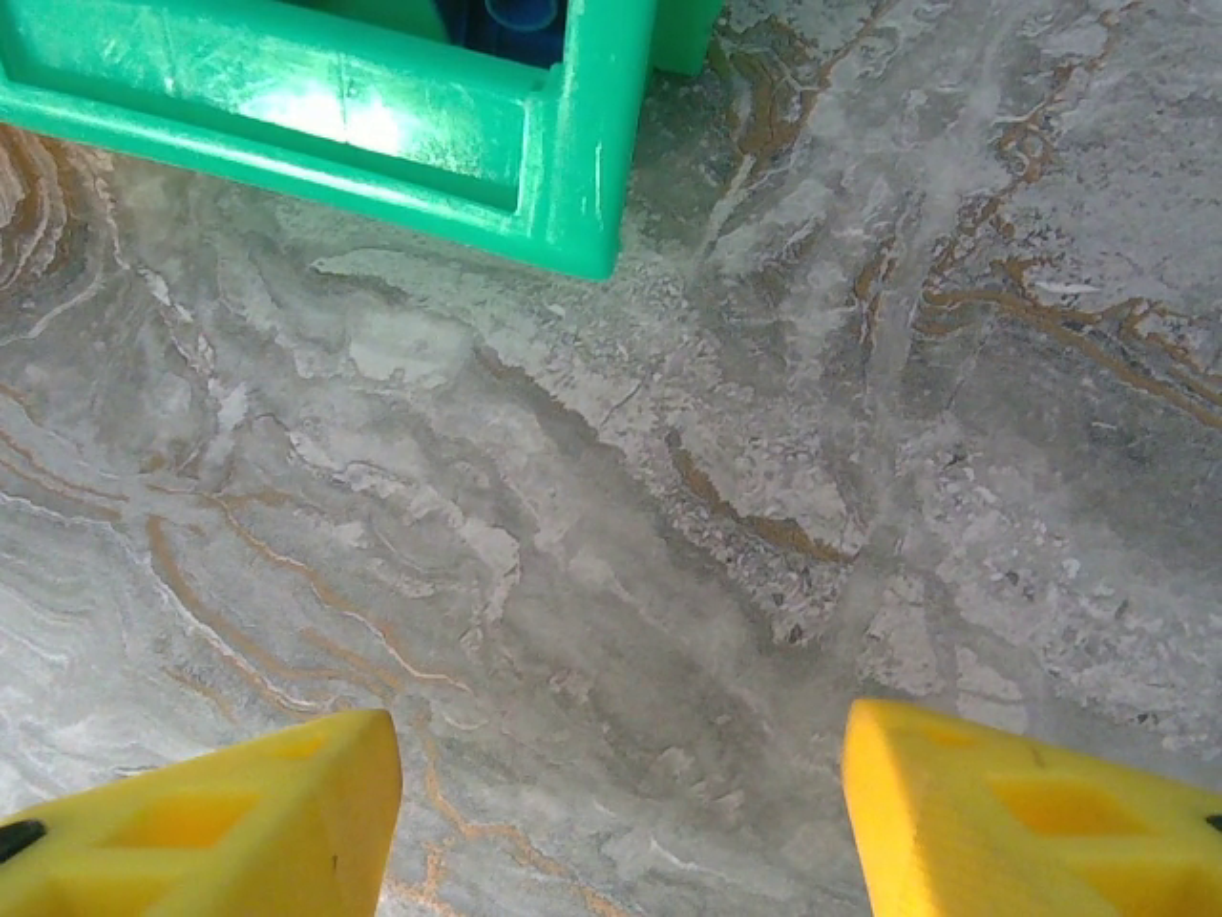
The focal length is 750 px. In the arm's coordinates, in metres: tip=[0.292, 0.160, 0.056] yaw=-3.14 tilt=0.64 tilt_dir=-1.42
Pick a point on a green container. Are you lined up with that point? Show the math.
Green container: at (346, 104)
Spot straight below the gripper: (645, 700)
Gap right in the picture ≈ -0.042 m
Gap up in the picture ≈ 0.092 m
Picture right, in the arm's axes = (cos(yaw), sin(yaw)) = (cos(-3.14), sin(-3.14)) = (-1.000, -0.002)
Picture up, in the arm's axes = (-sin(yaw), cos(yaw)) = (0.002, -1.000)
Move = gap right × picture right + gap up × picture up = -0.042 × (-1.000, -0.002) + 0.092 × (0.002, -1.000) = (0.042, -0.092) m
Target = tip + move = (0.292, 0.160) + (0.042, -0.092) = (0.334, 0.068) m
Distance to move = √(0.042² + (-0.092)²) = 0.101 m
Lined up (within 0.02 m)? 0.101 ≥ 0.02, so no
